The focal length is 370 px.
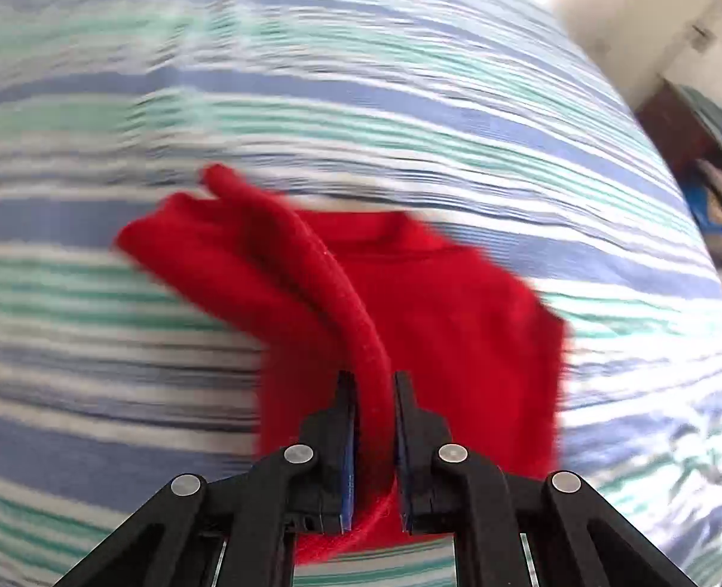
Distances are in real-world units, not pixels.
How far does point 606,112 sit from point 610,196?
35.7cm

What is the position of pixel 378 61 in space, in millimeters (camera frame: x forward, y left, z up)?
(472, -23, 345)

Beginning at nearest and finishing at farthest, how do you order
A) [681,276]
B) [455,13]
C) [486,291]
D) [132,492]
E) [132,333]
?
1. [132,492]
2. [132,333]
3. [486,291]
4. [681,276]
5. [455,13]

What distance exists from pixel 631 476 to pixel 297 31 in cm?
76.7

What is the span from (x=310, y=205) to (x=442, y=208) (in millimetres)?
139

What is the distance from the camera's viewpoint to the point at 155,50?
1.235 ft

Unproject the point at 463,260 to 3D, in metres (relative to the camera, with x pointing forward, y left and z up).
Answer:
(0.311, -0.089, 0.029)

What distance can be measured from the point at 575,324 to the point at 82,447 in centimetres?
48.6

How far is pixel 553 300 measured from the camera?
14.46 inches

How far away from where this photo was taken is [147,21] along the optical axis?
40.0 centimetres

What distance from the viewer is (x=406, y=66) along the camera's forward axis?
1.588ft

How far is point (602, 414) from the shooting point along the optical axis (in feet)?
1.068

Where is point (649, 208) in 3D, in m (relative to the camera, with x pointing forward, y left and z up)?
(0.528, -0.545, 0.158)

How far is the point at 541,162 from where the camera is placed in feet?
1.533

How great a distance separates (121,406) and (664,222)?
0.863m

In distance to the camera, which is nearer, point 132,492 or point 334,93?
point 132,492

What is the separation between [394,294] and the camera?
278mm

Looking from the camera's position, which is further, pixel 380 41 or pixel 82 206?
pixel 380 41

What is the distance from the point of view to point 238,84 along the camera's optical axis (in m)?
0.384

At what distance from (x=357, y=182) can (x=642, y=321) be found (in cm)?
42.2

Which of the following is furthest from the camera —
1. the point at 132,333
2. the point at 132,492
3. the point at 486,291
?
the point at 486,291

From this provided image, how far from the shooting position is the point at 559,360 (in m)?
0.299

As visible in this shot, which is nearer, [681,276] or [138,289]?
[138,289]
